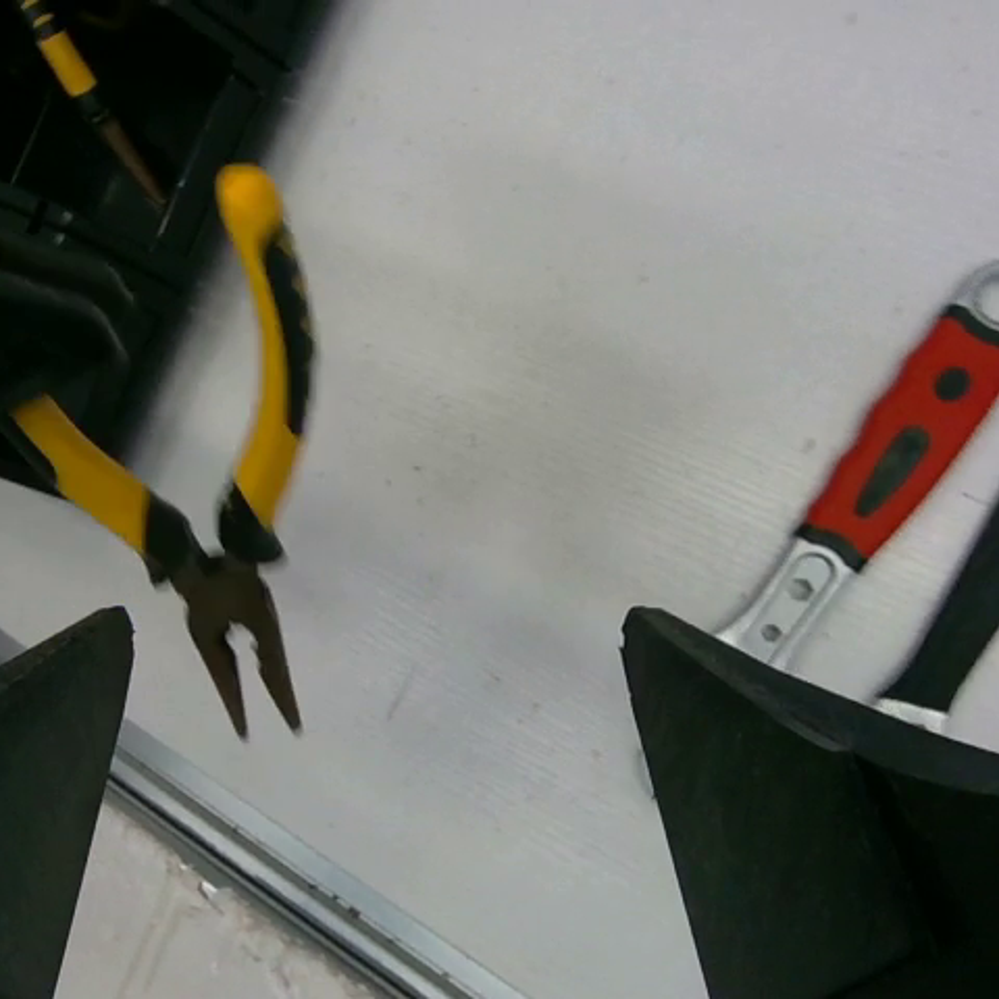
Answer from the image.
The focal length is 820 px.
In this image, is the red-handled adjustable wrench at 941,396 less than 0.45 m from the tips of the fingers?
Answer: Yes
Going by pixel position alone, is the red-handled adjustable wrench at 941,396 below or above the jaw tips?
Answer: Above
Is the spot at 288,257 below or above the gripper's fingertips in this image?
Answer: Above
